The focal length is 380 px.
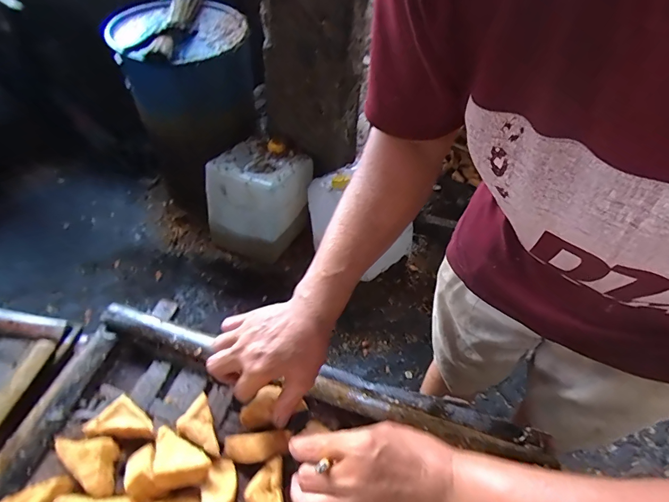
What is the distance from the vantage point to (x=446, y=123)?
1.115 ft

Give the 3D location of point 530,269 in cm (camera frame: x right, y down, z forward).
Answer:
(25.8, 2.5, 49.9)

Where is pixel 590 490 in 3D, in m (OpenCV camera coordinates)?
(0.176, 0.164, 0.260)

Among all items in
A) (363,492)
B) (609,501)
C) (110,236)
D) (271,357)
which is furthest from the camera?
(110,236)

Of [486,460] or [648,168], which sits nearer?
[648,168]

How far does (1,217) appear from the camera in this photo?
1256mm

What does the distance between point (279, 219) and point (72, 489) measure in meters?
0.836

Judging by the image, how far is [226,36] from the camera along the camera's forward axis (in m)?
1.079

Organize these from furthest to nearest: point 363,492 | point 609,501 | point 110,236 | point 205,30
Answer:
1. point 110,236
2. point 205,30
3. point 363,492
4. point 609,501

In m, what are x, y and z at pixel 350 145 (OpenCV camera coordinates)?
(0.055, -0.365, 1.310)

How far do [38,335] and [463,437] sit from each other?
624 mm

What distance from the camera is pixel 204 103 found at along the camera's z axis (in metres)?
1.233

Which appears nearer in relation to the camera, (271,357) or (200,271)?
(271,357)

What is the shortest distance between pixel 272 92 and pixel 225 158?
0.254 m

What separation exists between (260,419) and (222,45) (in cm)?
98.6

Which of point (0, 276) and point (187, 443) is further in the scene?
point (0, 276)

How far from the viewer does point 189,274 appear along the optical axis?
120.6cm

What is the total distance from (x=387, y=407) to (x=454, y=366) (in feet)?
0.838

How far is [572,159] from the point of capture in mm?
233

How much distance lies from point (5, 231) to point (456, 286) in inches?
56.56

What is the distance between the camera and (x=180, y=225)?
1305 millimetres

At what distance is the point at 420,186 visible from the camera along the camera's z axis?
408mm

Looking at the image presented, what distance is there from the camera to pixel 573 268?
321 mm
